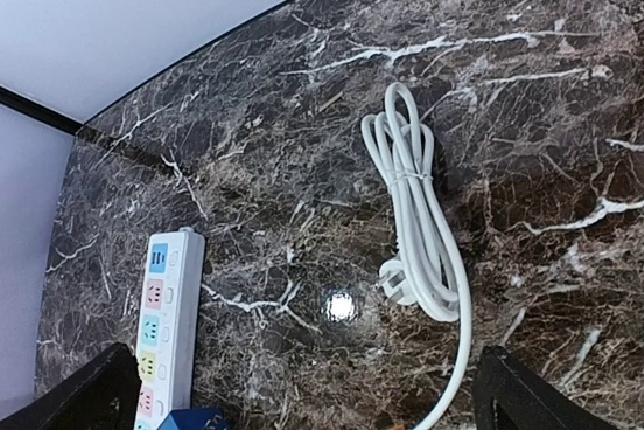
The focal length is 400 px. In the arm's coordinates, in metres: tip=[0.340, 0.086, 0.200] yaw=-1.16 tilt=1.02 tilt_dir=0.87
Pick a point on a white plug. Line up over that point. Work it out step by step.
White plug: pixel (398, 285)
Going straight down, the gripper lands at: (467, 345)
Offset right in the image ≈ -0.047 m
Offset up in the image ≈ 0.045 m
Image right, in the arm's axes = (cos(yaw), sin(yaw)) = (cos(-1.16), sin(-1.16)) = (0.399, -0.917)
Image up, in the arm's axes = (-sin(yaw), cos(yaw)) = (0.917, 0.399)
Move = offset right × image right + offset up × image up = -0.047 × (0.399, -0.917) + 0.045 × (0.917, 0.399) = (0.023, 0.061) m
Target = tip + move = (0.340, 0.086) + (0.023, 0.061) = (0.363, 0.147) m
Distance to move = √(0.023² + 0.061²) = 0.065 m
Lined up already (within 0.02 m)? 0.065 ≥ 0.02, so no
